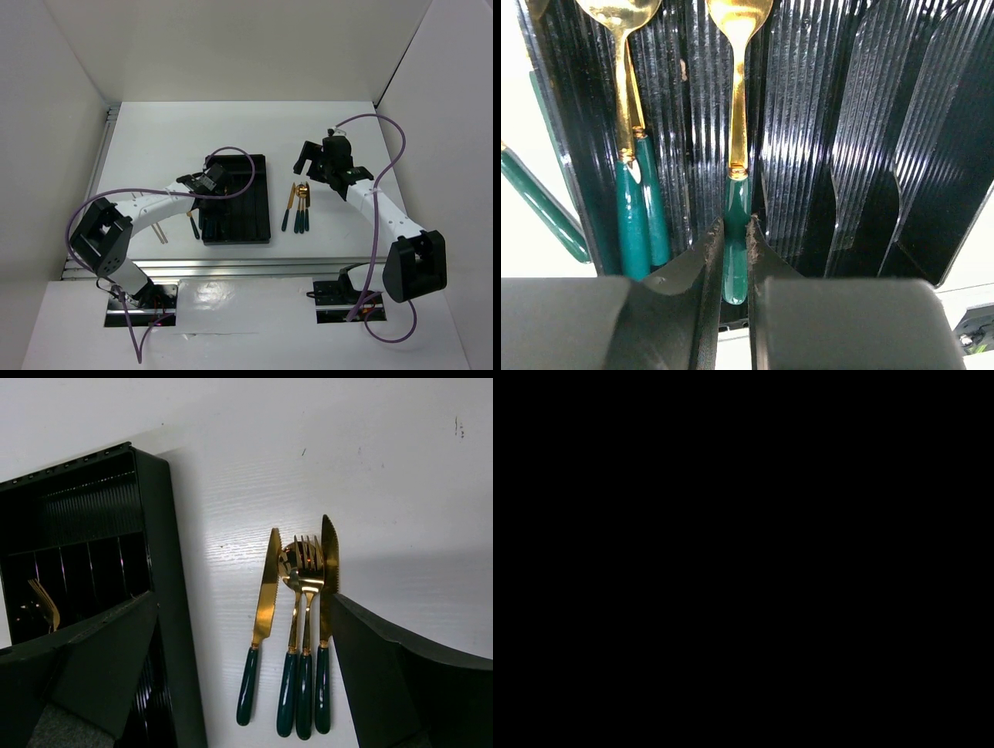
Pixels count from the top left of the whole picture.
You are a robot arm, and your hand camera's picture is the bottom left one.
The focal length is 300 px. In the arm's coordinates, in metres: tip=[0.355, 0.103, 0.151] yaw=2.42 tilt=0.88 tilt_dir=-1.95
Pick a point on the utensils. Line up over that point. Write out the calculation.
Utensils: pixel (301, 686)
Where the gripper would land: (299, 575)
Offset right in the image ≈ 0.001 m
Offset up in the image ≈ -0.101 m
Image right, in the arm's axes = (cos(yaw), sin(yaw)) = (cos(2.42), sin(2.42)) = (-0.751, 0.661)
Image up, in the arm's axes = (-sin(yaw), cos(yaw)) = (-0.661, -0.751)
Move = offset right · image right + offset up · image up = 0.001 · (-0.751, 0.661) + (-0.101) · (-0.661, -0.751) = (0.066, 0.077) m
Target = tip + move = (0.355, 0.103) + (0.066, 0.077) = (0.421, 0.180) m
Distance to move = √(0.066² + 0.077²) = 0.101 m
Lined up to begin with (within 0.02 m)? 0.101 ≥ 0.02, so no
